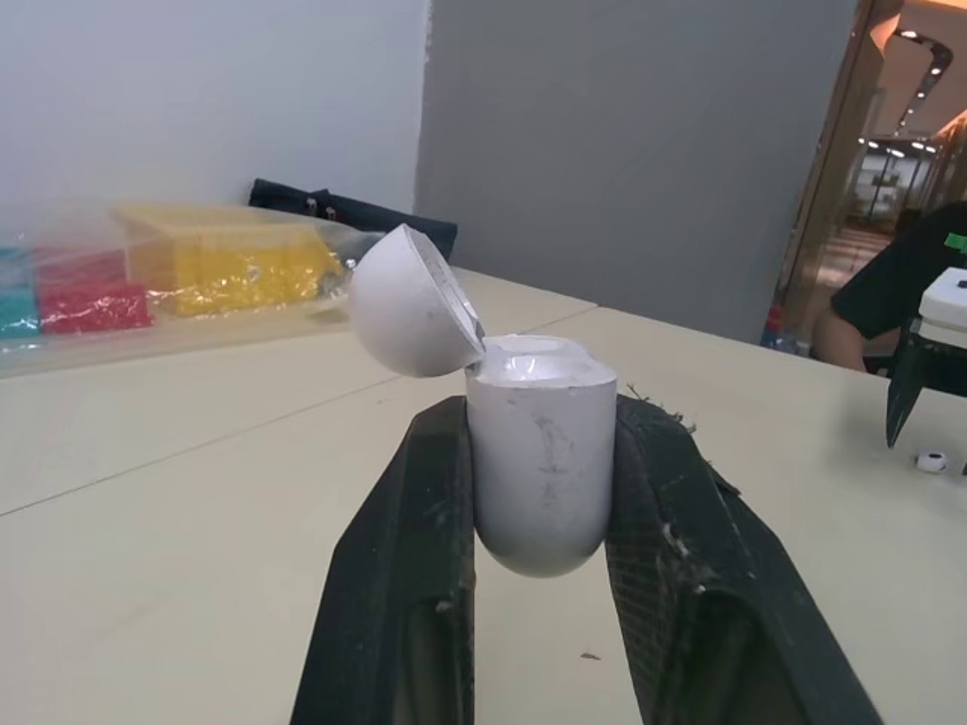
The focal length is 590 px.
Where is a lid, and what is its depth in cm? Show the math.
Pixel: (411, 313)
Edges: (372, 248), (445, 374)
Size in pixels = sqrt((445 - 372)**2 + (374 - 248)**2) = 146 px
Physical size ~ 2.0 cm
Distance = focal length * physical size / size in pixels = 590 * 2.0 / 146 = 8.1 cm
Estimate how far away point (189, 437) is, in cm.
31.6
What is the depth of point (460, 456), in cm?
7.5
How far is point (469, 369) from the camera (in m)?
0.083
